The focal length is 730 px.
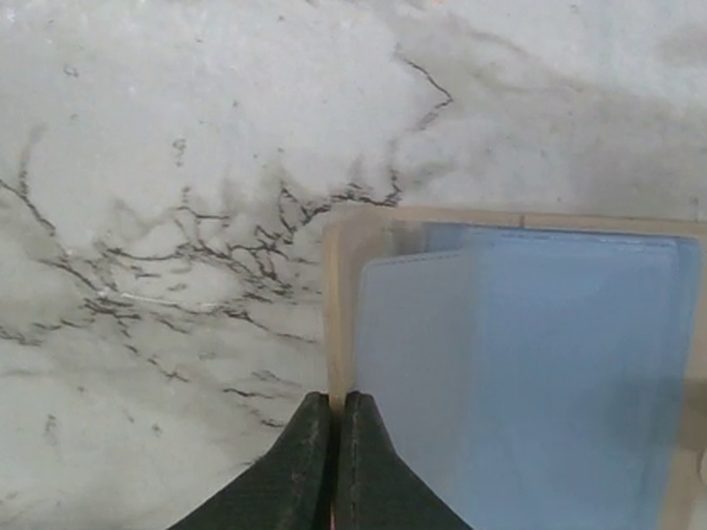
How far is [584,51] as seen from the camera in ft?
0.601

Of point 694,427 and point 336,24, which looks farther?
point 694,427

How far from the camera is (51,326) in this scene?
0.649ft

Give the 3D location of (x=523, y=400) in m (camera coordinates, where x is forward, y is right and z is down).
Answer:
(0.202, 0.048, 0.038)

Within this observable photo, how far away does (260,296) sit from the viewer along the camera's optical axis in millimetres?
196

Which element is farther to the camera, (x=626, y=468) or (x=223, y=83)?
(x=626, y=468)

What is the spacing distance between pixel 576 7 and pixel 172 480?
0.545 ft

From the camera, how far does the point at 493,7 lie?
0.181 metres

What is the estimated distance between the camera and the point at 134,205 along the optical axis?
19.1cm

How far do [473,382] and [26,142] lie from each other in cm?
13.2

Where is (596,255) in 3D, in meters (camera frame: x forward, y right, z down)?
(0.193, 0.065, -0.002)

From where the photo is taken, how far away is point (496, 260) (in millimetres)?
193

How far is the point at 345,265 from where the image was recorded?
0.636ft

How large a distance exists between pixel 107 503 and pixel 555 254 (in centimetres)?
14.5

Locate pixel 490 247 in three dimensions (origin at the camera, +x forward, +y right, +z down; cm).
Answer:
(19.3, 3.6, -0.4)

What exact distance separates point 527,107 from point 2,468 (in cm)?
17.5

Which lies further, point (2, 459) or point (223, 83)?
point (2, 459)

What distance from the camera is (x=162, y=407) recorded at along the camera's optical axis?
20.3 centimetres

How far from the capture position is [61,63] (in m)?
0.184

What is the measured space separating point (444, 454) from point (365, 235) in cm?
6.6

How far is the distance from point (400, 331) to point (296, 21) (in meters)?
0.083
